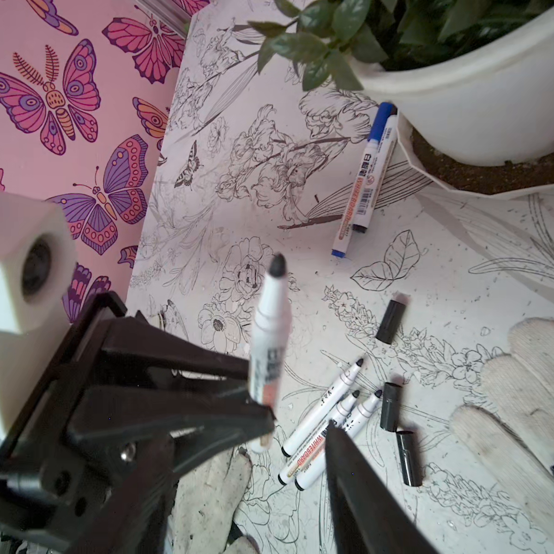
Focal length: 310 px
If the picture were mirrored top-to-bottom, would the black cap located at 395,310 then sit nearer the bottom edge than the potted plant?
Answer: no
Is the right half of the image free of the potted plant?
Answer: no
